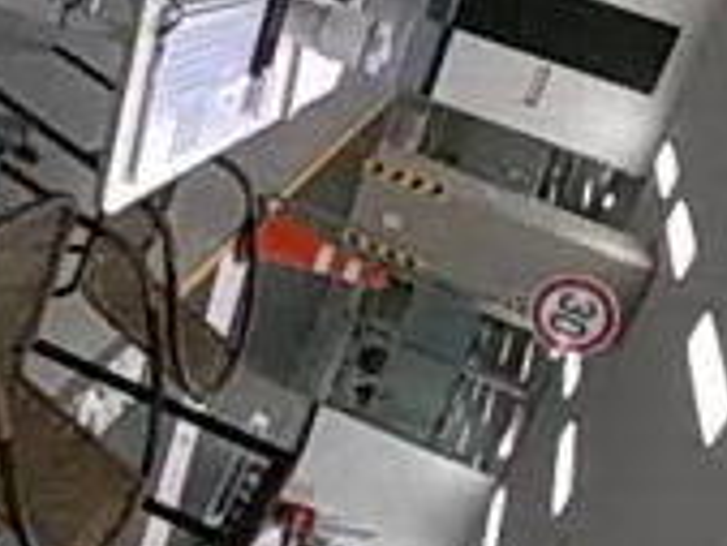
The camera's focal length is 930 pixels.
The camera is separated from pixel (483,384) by 11.5m.
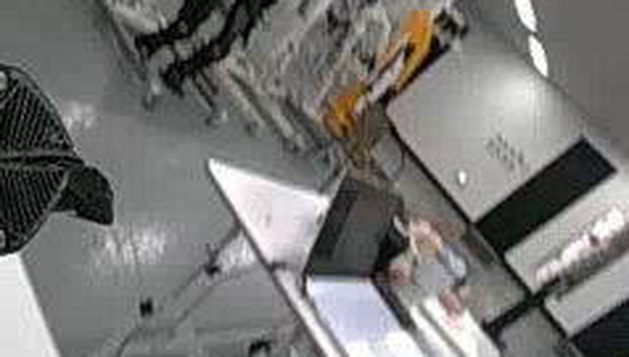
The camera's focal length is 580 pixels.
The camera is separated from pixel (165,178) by 2.7m.
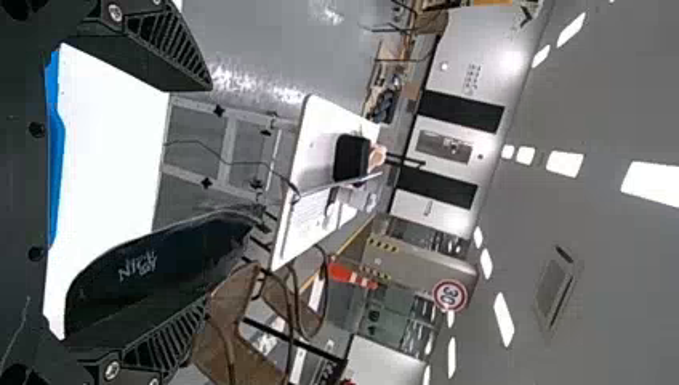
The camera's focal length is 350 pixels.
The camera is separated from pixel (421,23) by 4.0m.
